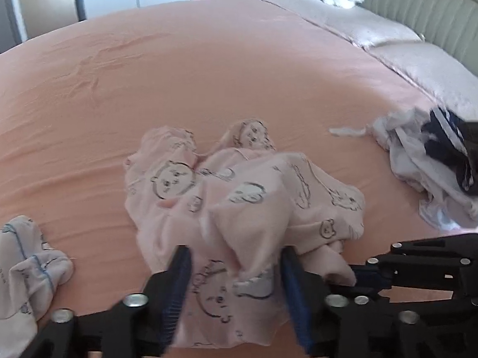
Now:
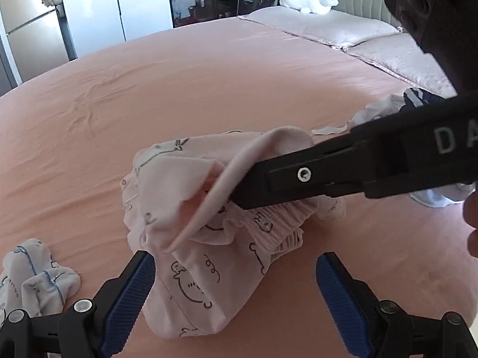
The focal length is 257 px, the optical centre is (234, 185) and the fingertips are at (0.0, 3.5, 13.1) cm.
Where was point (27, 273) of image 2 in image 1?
[15, 256]
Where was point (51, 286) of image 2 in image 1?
[42, 273]
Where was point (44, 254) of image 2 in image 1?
[34, 234]
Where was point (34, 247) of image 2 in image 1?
[24, 226]
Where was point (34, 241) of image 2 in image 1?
[24, 219]
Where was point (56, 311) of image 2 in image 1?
[45, 300]
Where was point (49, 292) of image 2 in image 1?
[39, 280]
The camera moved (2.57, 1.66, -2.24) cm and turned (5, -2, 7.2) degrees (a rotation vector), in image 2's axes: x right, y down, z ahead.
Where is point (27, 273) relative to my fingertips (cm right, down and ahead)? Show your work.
Same point in image 1: (15, 256)
Lens distortion: too large to triangulate
Depth by eye ≈ 20.1 cm
Right of the camera ≈ -23.0 cm
Down from the camera ≈ 9.7 cm
From the fingertips = (right, down, depth) - fingertips = (-23.0, 9.7, 20.1) - (0.0, 3.5, 13.1) = (-23.0, 6.2, 7.0) cm
Between the fingers? no
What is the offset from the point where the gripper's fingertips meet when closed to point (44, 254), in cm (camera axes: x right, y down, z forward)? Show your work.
Same point in image 1: (34, 234)
Lens distortion: noticeable, but triangulation still works here
Corrected for the turn = (34, 234) rotated by (-5, 2, -7.2) degrees = (52, 280)
Shift in y = 280 - 254 = 26 px
Pixels from centre = 280 - 185 = 95 px
Depth = (focal length * move down - pixels from centre * move ahead) / shift = (257 * 1.66 - 95 * (-2.24)) / 26 = (426.62 - (-212.8)) / 26 = 639.42 / 26 = 24.6 cm
Right of the camera ≈ -23.7 cm
Down from the camera ≈ 8.6 cm
From the fingertips = (right, down, depth) - fingertips = (-23.7, 8.6, 24.6) - (0.0, 3.5, 13.1) = (-23.7, 5.1, 11.5) cm
Between the fingers? no
